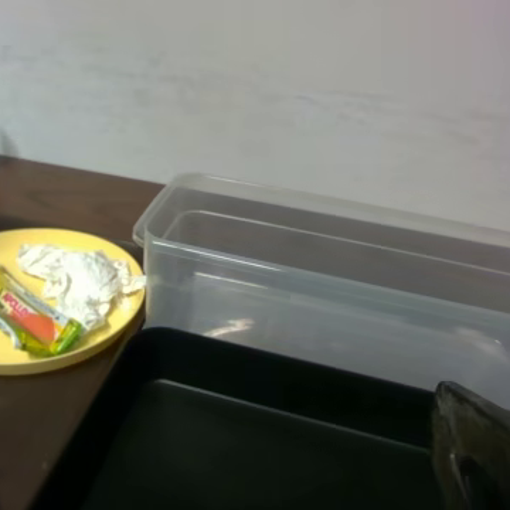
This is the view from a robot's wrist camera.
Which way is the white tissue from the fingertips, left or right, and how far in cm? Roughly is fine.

9cm to the left, approximately.

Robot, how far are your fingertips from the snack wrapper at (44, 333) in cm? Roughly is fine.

Roughly 27cm.

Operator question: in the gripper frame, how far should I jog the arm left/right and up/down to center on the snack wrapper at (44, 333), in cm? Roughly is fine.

Go 11cm to the left and 12cm down.

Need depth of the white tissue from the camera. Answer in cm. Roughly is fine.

It's about 38cm away.

